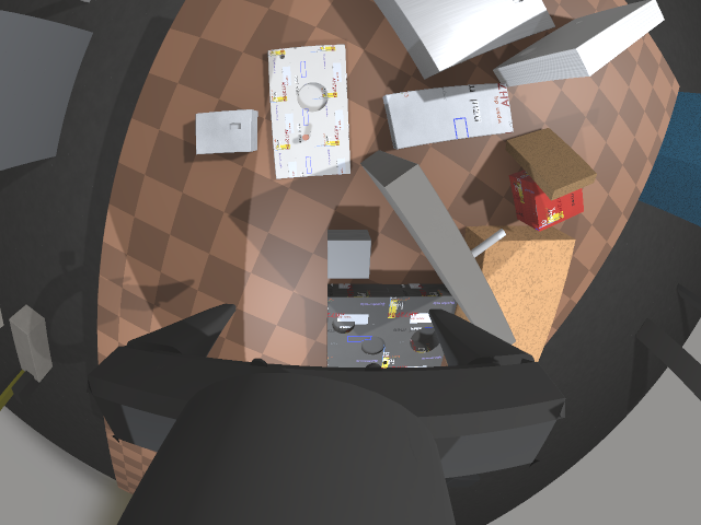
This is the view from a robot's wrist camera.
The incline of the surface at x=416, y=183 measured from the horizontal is 0 degrees.
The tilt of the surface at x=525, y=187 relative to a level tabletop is 90 degrees.
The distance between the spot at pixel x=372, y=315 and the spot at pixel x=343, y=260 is 0.083 m.
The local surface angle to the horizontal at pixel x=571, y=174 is 58 degrees.
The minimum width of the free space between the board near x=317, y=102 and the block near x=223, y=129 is 0.016 m.
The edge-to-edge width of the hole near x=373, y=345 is 0.031 m.
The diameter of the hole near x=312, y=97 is 0.032 m.
